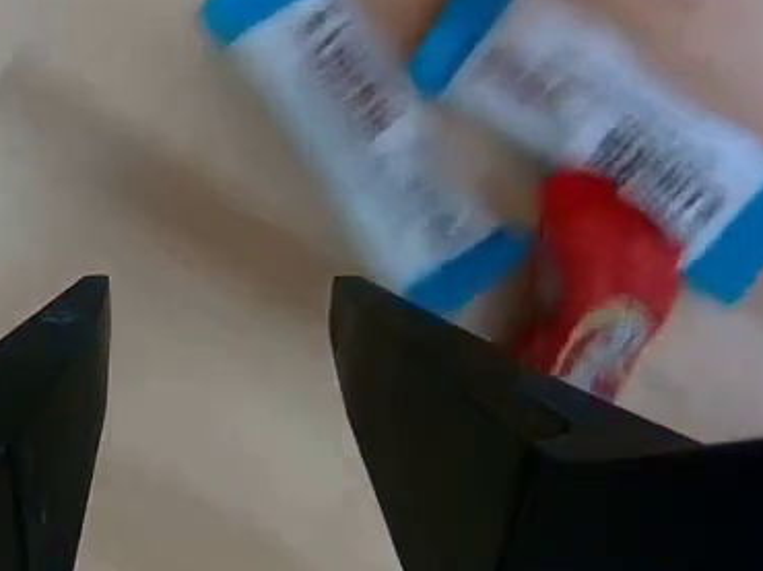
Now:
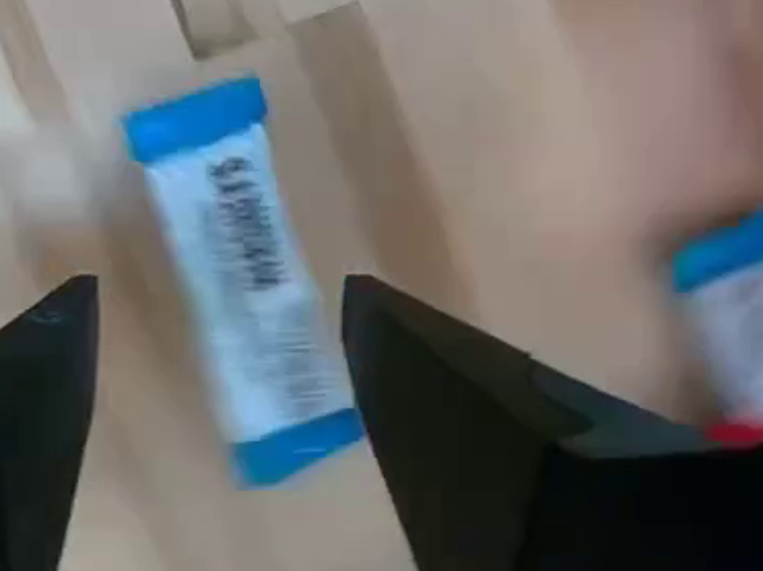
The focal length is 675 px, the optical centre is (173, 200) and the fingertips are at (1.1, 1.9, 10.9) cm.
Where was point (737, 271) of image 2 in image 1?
[482, 39]
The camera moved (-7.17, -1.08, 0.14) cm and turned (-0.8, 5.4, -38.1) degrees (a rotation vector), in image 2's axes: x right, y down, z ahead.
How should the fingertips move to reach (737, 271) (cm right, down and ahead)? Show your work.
In image 1: (482, 39)
Lens distortion: small
Without the rotation = (482, 39) rotated by (0.8, -5.4, 38.1) degrees = (447, 233)
Disparity in x = 447 - 737 = -290 px
Pixels from centre = 447 - 173 = 274 px
Depth = (focal length · move right - pixels from centre · move ahead) / disparity = (675 · (-7.17) - 274 · 0.14) / (-290) = (-4839.75 - 38.36) / (-290) = -4878.11 / (-290) = 16.8 cm
Right of the camera ≈ 14.3 cm
Down from the camera ≈ 1.8 cm
From the fingertips = (right, down, depth) - fingertips = (14.3, 1.8, 16.8) - (1.1, 1.9, 10.9) = (13.2, -0.1, 5.9) cm
Between the fingers? no
